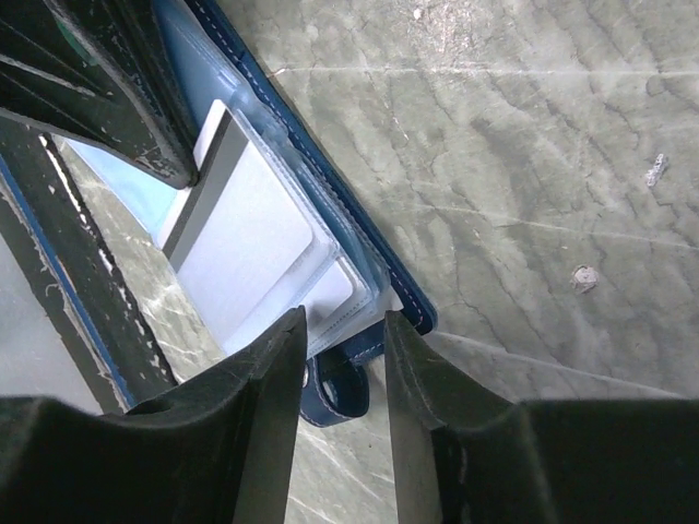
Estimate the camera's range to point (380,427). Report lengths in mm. 181 millimeters
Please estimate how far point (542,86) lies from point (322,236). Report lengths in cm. 6.8 centimeters
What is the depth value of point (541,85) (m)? 0.103 meters
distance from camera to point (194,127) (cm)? 15.6 centimeters
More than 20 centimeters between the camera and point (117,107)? No
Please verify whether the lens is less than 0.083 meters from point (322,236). No
